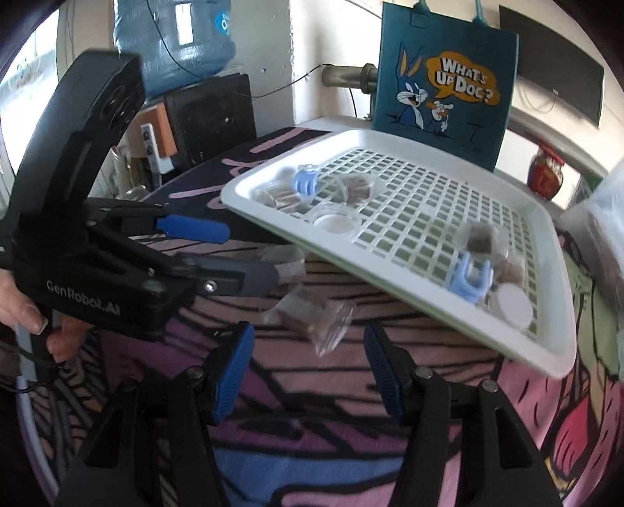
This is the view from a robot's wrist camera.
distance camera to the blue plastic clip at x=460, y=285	128 mm
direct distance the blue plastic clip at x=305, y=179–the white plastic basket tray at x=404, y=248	104 mm
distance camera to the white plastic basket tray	173 mm
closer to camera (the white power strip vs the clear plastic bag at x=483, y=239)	the clear plastic bag
